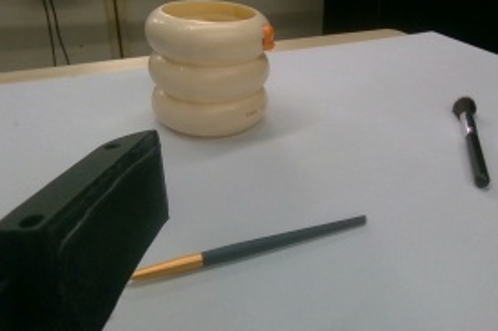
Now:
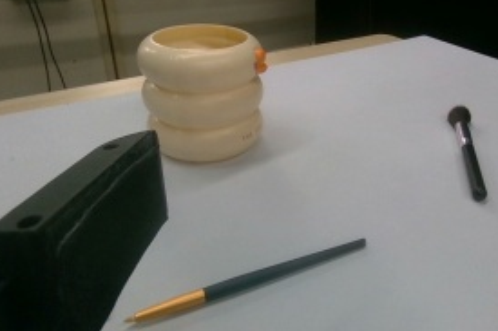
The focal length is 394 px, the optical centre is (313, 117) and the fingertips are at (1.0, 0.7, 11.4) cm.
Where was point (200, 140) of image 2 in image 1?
[204, 114]
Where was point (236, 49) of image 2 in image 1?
[245, 24]
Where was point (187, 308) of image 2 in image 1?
[184, 270]
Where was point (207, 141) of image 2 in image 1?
[211, 116]
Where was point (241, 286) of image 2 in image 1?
[239, 253]
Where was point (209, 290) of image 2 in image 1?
[207, 254]
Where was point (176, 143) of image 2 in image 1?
[180, 116]
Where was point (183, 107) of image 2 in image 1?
[189, 80]
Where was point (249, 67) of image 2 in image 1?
[256, 43]
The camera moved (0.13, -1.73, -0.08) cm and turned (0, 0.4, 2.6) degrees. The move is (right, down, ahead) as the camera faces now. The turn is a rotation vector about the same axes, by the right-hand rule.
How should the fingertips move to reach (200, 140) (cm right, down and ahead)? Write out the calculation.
Match in image 1: (204, 114)
Lens distortion: small
With the camera's turn undone = (204, 114) rotated by (0, -0.4, -2.6) degrees = (201, 119)
Parallax in y = 119 - 140 = -21 px
Pixels from centre = 119 - 117 = 2 px
Depth = (focal length × move down - pixels from centre × move ahead) / parallax = (394 × (-1.73) - 2 × (-0.08)) / (-21) = (-681.62 - (-0.16)) / (-21) = -681.46 / (-21) = 32.5 cm
Right of the camera = (x - centre x) × depth / focal length = (200 - 313) × 32.5 / 394 = -9.3 cm
Down from the camera = (y - centre y) × depth / focal length = (140 - 117) × 32.5 / 394 = 1.9 cm
Offset = (right, down, depth) - fingertips = (-9.3, 1.9, 32.5) - (1.0, 0.7, 11.4) = (-10.3, 1.2, 21.1) cm
Would the fingertips close on that exact spot? no
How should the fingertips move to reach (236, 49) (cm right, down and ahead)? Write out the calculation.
Match in image 1: (245, 24)
Lens distortion: small
With the camera's turn undone = (245, 24) rotated by (0, -0.4, -2.6) degrees = (238, 27)
Parallax in y = 27 - 49 = -22 px
Pixels from centre = 27 - 117 = -90 px
Depth = (focal length × move down - pixels from centre × move ahead) / parallax = (394 × (-1.73) - (-90) × (-0.08)) / (-22) = (-681.62 - 7.2) / (-22) = -688.82 / (-22) = 31.3 cm
Right of the camera = (x - centre x) × depth / focal length = (236 - 313) × 31.3 / 394 = -6.1 cm
Down from the camera = (y - centre y) × depth / focal length = (49 - 117) × 31.3 / 394 = -5.4 cm
Offset = (right, down, depth) - fingertips = (-6.1, -5.4, 31.3) - (1.0, 0.7, 11.4) = (-7.1, -6.1, 19.9) cm
Would the fingertips close on that exact spot? no
